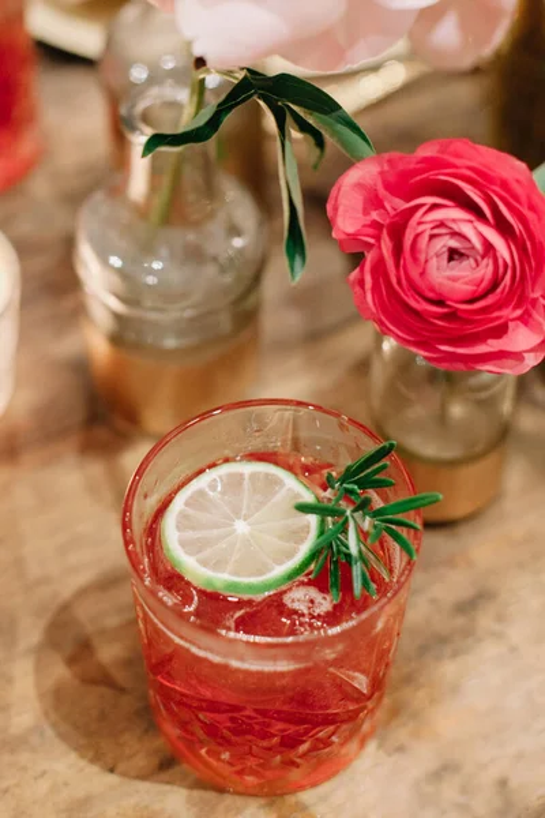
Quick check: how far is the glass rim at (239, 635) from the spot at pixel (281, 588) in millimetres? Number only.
30
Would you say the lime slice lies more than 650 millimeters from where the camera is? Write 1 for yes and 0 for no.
0
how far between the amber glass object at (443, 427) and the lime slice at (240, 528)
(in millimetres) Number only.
112
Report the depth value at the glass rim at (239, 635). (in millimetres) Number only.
436
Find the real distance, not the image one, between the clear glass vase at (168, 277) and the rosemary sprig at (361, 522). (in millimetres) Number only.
136
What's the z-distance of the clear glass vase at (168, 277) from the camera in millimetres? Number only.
552
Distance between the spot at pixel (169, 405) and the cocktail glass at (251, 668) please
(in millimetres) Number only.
165
